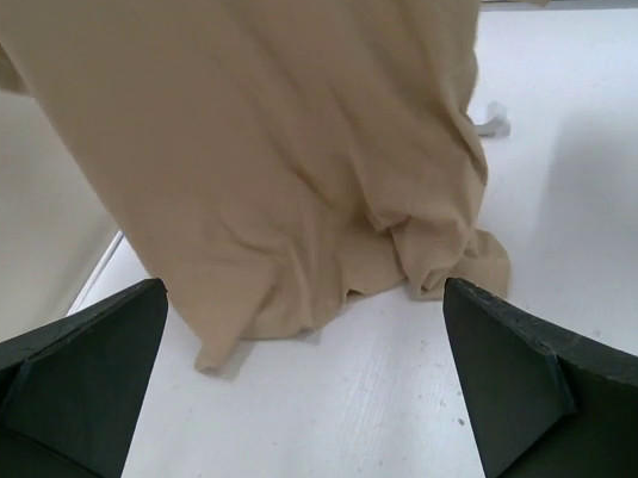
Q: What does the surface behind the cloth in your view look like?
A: It is a plain white surface with a few small specks and marks on it.
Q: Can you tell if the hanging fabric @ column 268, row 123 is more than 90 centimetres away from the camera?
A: no
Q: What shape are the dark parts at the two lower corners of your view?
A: They are angular and wedge-like, each narrowing to a blunt tip.
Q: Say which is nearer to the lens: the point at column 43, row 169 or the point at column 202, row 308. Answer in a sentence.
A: The point at column 202, row 308 is nearer the lens.
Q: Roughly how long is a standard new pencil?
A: About 19 centimetres
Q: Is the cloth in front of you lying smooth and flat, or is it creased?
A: It is creased, with loose folds and a bunched-up lower edge.
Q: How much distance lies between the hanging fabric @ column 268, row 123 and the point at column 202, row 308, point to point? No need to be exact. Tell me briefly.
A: approx 20 centimetres
